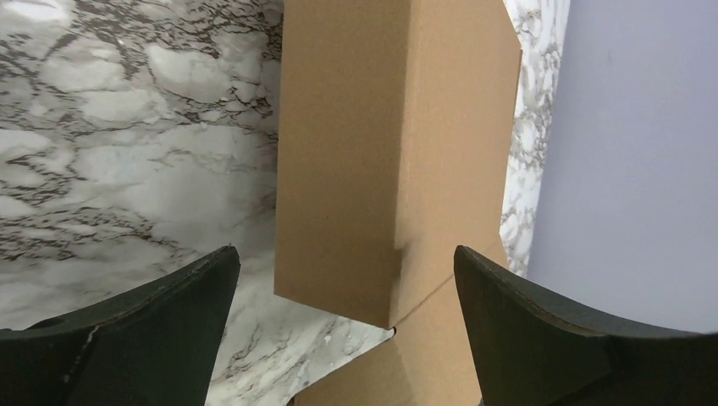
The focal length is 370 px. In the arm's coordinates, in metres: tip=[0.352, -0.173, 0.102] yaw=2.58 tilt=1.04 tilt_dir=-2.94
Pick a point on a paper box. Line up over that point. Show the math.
Paper box: pixel (400, 67)
Spot straight below the gripper: (344, 253)
Gap right in the picture ≈ 0.010 m
Gap up in the picture ≈ 0.072 m
Picture right, in the arm's axes = (cos(yaw), sin(yaw)) = (cos(2.58), sin(2.58)) = (-0.846, 0.533)
Picture up, in the arm's axes = (-sin(yaw), cos(yaw)) = (-0.533, -0.846)
Move = gap right × picture right + gap up × picture up = 0.010 × (-0.846, 0.533) + 0.072 × (-0.533, -0.846) = (-0.047, -0.056) m
Target = tip + move = (0.352, -0.173) + (-0.047, -0.056) = (0.305, -0.229) m
Length of the move = √((-0.047)² + (-0.056)²) = 0.073 m
Already lined up (within 0.02 m)? 0.073 ≥ 0.02, so no
